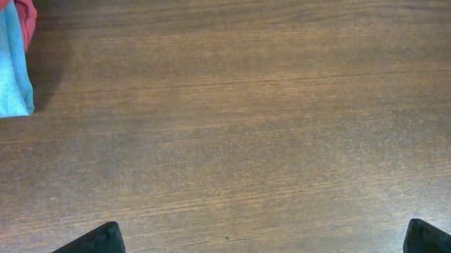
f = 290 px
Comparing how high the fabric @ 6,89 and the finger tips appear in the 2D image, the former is higher.
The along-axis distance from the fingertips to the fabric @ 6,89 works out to 5.7 in.
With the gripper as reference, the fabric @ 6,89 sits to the left.
